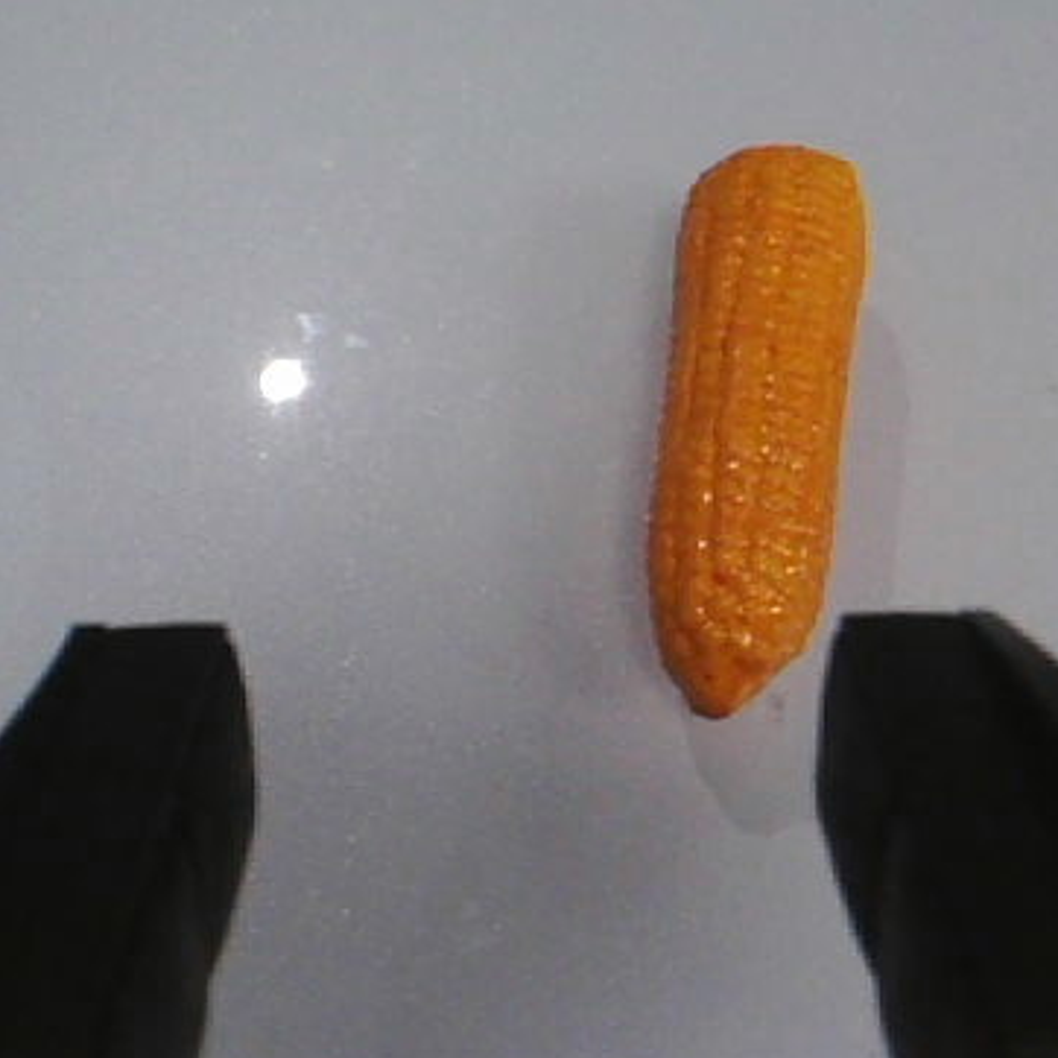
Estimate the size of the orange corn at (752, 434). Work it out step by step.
Real size: about 13.2 cm
Edges: (726, 713), (781, 146)
Size in pixels = sqrt((781 - 726)^2 + (713 - 146)^2) = 570 px
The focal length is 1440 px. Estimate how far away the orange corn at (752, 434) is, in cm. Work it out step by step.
Distance = focal length * real size / size in pixels = 1440 * 13.2 / 570 = 33.3 cm
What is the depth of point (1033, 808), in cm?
9.0
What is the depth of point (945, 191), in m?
0.382
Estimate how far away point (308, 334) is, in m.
0.369
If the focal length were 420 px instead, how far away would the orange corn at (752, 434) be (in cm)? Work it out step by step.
Distance = focal length * real size / size in pixels = 420 * 13.2 / 570 = 9.7 cm
